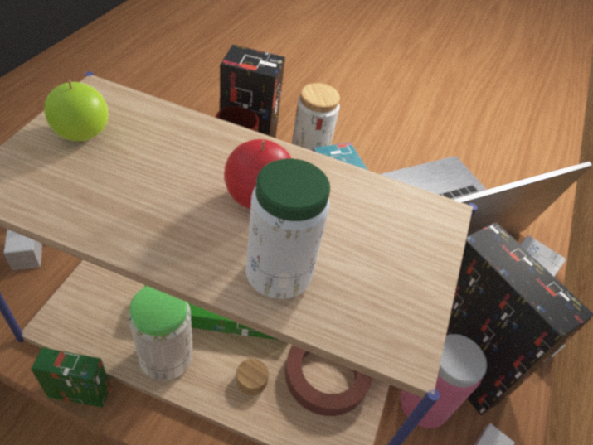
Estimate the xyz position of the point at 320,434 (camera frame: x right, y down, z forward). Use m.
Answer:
(0.030, 0.267, 0.649)

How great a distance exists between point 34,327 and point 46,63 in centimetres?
65.6

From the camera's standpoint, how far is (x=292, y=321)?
446 mm

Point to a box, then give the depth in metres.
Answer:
[71, 377], 0.592 metres

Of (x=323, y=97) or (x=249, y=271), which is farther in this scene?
(x=323, y=97)

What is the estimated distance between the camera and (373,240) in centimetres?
51.8

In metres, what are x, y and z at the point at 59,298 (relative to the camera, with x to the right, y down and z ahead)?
(-0.334, 0.107, 0.730)

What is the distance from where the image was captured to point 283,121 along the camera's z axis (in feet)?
3.531

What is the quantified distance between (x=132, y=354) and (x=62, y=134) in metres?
0.308

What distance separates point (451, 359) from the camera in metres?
0.595

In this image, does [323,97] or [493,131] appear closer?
[323,97]

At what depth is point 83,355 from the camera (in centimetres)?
60.7

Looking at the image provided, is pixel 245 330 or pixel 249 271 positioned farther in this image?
pixel 245 330

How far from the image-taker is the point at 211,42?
124.0 cm

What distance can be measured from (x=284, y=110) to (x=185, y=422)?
0.674m

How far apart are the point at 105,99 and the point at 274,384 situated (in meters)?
0.414

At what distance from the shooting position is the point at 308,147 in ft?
3.073

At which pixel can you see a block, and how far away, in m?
[21, 251], 0.739 m

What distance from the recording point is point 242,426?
644 mm
